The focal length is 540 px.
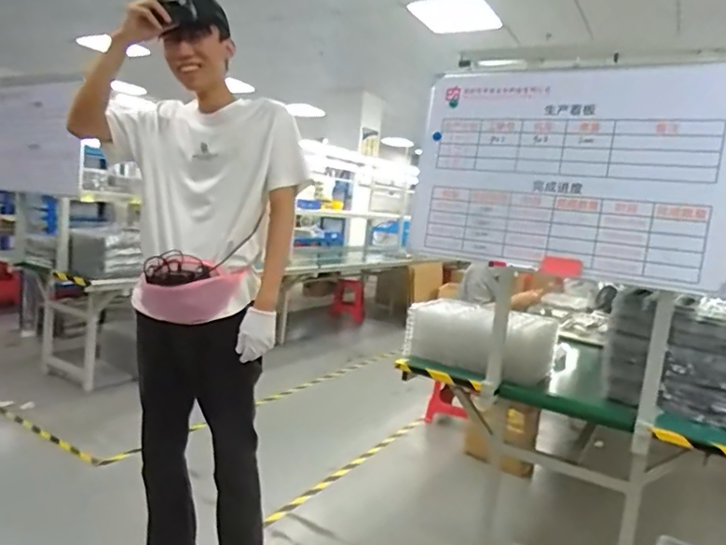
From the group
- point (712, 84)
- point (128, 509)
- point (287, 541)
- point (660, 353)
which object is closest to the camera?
point (712, 84)

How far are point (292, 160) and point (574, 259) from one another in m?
0.825

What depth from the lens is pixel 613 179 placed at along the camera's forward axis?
4.802 feet

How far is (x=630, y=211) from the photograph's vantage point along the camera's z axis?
1.446 metres

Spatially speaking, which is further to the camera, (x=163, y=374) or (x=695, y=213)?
(x=163, y=374)

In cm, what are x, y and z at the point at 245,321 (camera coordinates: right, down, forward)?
(-30.6, 12.7, 139.7)

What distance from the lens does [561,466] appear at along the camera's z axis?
6.321ft

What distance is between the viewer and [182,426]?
1656 mm

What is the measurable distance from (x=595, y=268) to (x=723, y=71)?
0.571m

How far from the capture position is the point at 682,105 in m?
1.387

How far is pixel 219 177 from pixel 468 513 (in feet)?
5.258

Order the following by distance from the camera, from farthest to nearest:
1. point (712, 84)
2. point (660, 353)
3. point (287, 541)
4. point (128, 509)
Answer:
point (128, 509) → point (287, 541) → point (660, 353) → point (712, 84)

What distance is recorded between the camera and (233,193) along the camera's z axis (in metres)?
1.434

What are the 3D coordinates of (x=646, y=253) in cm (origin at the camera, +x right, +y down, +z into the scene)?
(74.8, -5.1, 141.7)

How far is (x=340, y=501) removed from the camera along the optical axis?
2317 mm

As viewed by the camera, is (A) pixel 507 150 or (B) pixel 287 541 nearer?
(A) pixel 507 150

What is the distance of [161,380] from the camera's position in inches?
62.56

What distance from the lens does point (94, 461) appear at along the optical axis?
2.476 metres

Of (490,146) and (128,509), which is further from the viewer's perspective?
(128,509)

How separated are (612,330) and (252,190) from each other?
1.189 meters

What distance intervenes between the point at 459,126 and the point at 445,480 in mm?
1570

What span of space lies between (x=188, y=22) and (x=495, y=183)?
0.950 metres

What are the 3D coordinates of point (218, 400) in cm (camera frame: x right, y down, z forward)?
(-43.2, 38.3, 160.5)
